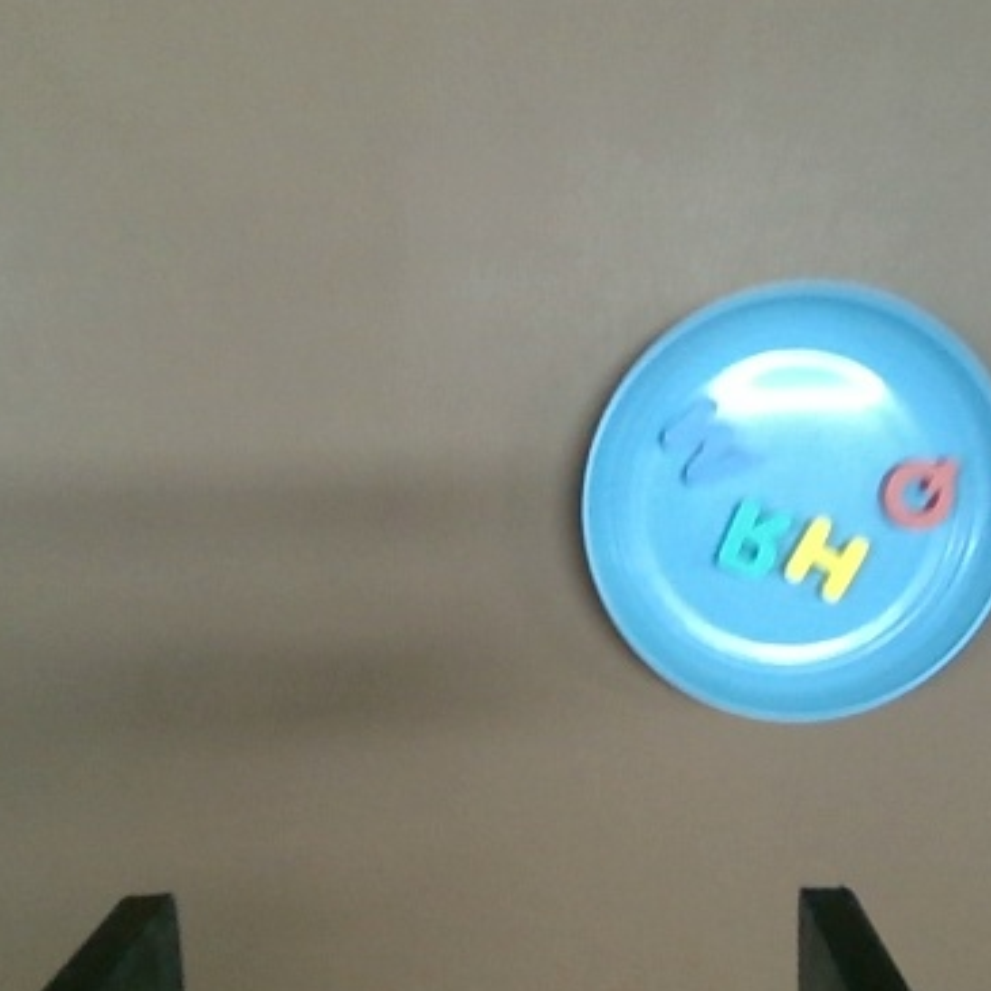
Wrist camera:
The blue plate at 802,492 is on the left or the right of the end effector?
Right
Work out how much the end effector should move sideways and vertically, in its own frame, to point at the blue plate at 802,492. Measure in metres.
Right by 0.126 m, up by 0.035 m
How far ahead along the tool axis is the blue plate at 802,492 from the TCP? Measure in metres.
0.333 m
